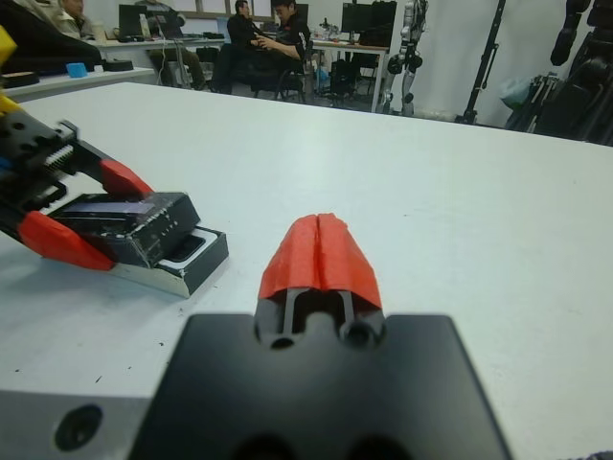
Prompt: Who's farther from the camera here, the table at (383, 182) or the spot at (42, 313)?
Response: the table at (383, 182)

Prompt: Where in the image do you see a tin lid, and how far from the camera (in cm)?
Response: not visible

